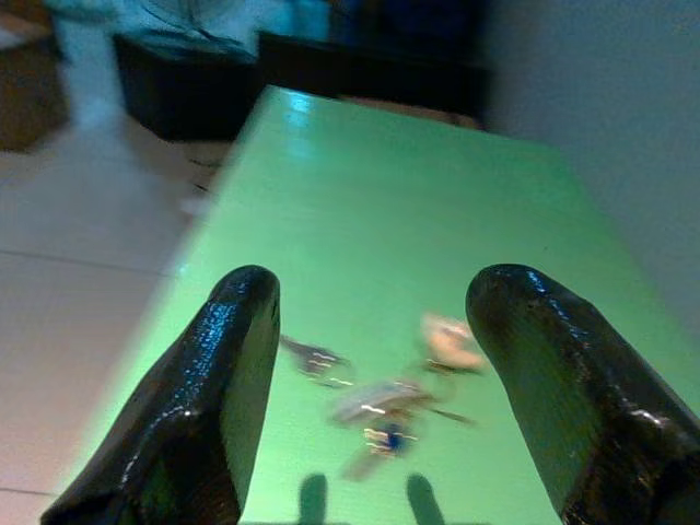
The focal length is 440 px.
* **point 221,259 camera range (centimeters):** 37.0
* **farther object (point 273,188 | point 428,479):** point 273,188
* **larger camera distance point 252,373 or point 37,347:** point 37,347
* **viewer distance to point 607,463 (centimeters):** 6.1
* **point 428,479 distance from point 273,188 (centimeters):** 31.4
* **estimated 3D distance, point 510,70 to point 252,373 (centimeters):** 101.0
